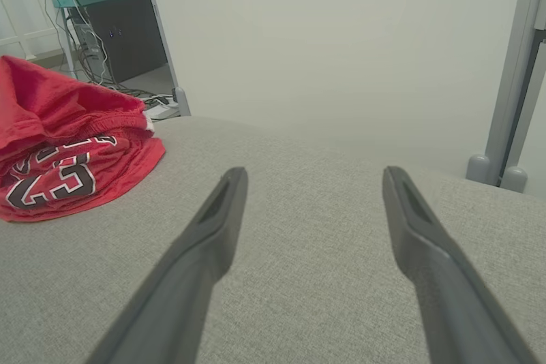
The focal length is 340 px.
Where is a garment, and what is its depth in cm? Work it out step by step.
Pixel: (64, 159)
Endpoints: (59, 216), (87, 83)
Span in the image = √((87 − 59)² + (216 − 83)²) = 136 px
Physical span ≈ 15.6 cm
Depth = focal length × physical span ÷ span in the image = 340 × 15.6 ÷ 136 = 39.0 cm
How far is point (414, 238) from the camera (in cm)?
8.0
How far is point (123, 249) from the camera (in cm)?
31.9
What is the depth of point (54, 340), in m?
0.248
